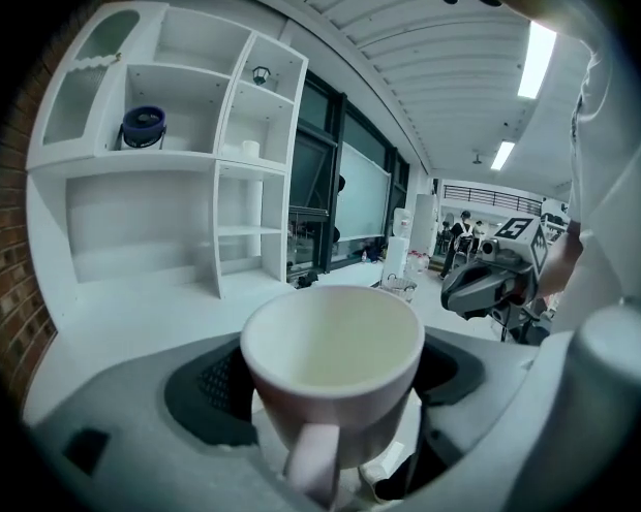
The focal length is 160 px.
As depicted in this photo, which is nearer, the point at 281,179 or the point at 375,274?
the point at 281,179

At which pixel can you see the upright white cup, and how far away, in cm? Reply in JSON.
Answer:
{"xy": [334, 333], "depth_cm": 9.3}

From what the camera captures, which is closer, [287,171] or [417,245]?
[287,171]

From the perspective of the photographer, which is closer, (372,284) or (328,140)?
(328,140)

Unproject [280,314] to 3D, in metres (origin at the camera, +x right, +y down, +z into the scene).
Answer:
(-0.025, 0.037, 0.094)

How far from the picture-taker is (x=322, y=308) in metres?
0.100

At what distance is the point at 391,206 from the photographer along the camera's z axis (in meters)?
2.848

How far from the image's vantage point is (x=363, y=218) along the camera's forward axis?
2.373 m

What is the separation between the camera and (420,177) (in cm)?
321.5

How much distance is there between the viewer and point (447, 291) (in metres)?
0.170

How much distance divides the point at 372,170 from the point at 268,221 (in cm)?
225.5

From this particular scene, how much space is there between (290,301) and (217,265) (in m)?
0.555

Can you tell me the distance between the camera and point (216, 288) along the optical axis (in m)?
0.604

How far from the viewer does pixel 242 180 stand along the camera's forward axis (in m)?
0.777

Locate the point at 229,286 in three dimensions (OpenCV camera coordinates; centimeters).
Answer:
(-40.4, 13.4, 63.0)

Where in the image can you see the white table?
[138, 318]

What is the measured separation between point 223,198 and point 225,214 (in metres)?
0.084

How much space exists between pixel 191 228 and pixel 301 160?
48.07 inches

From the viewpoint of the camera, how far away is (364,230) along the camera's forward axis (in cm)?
247.4

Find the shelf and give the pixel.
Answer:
(179, 159)
